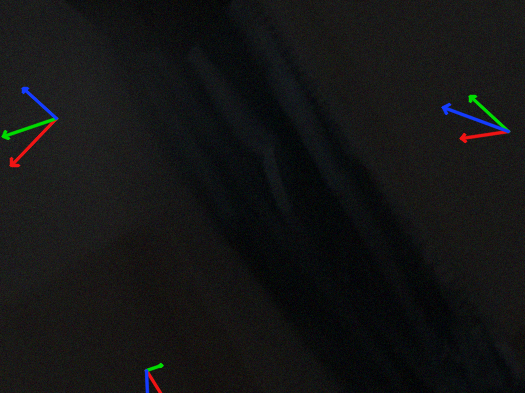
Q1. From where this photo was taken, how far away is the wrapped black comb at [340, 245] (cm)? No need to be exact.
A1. The wrapped black comb at [340, 245] sits about 12 centimeters away.

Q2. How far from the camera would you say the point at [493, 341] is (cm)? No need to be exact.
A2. Estimated at 13 centimeters.

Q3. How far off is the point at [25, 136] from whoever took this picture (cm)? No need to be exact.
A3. Depth: 11 centimeters.

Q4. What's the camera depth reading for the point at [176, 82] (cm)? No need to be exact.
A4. Close to 11 centimeters.

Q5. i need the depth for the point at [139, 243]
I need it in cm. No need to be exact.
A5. It's about 12 centimeters away.

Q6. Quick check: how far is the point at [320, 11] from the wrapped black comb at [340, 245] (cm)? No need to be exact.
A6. Around 4 centimeters.

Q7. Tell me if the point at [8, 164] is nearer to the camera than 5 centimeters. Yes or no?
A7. No.

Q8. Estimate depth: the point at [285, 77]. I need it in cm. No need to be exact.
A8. The point at [285, 77] sits about 12 centimeters away.

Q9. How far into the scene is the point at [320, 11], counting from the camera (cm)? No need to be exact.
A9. The point at [320, 11] sits about 12 centimeters away.

